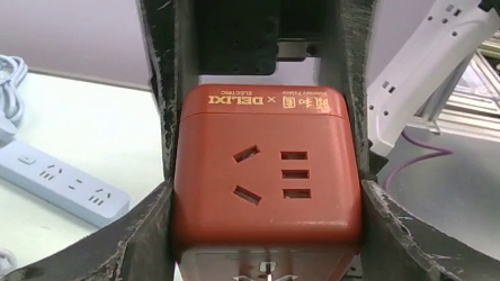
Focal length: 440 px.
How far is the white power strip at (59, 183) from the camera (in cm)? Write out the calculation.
True size ≈ 4.7 cm
Edges: (50, 202), (68, 166)
Size in pixels = √((68 - 50)² + (202 - 166)²) = 40 px
Distance = focal length · true size / size in pixels = 440 · 4.7 / 40 = 51.7 cm
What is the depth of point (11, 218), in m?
0.493
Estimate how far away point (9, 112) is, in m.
0.593
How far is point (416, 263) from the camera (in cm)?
8.4
